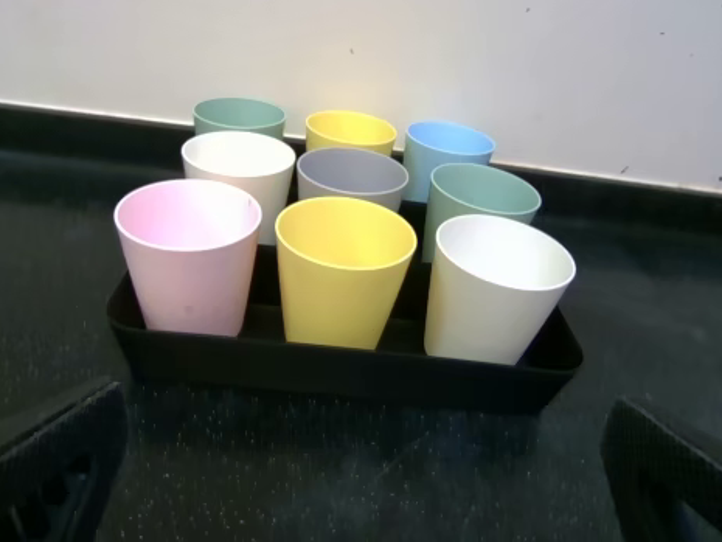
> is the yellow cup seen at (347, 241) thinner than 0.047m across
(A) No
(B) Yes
A
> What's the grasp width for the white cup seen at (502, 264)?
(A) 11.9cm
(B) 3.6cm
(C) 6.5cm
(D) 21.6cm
C
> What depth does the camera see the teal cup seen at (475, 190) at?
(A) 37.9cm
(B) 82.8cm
A
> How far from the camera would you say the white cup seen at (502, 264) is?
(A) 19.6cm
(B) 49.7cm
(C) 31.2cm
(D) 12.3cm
C
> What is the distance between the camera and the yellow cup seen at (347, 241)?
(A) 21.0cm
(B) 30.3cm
B
